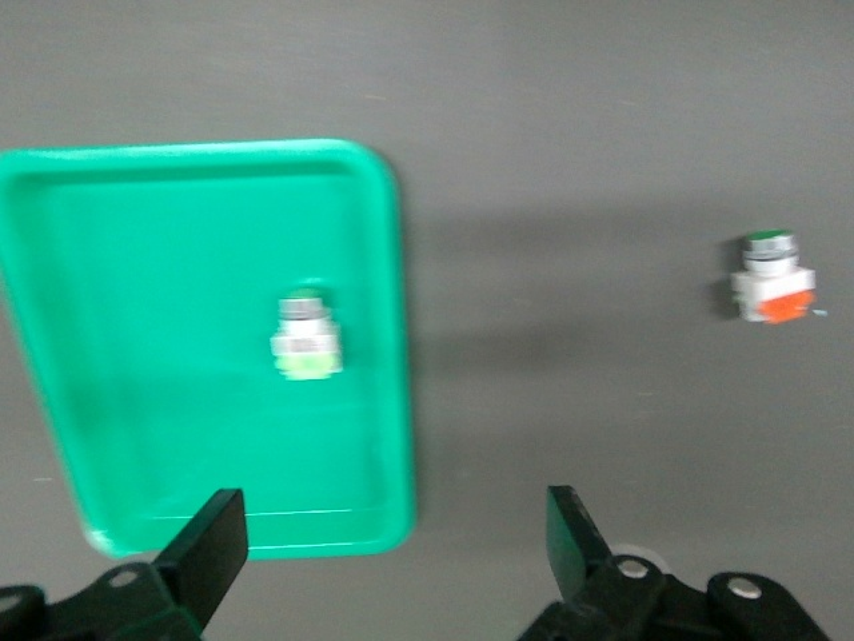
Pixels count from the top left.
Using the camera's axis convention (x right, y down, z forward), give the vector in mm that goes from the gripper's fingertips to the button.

-77, -55, 200

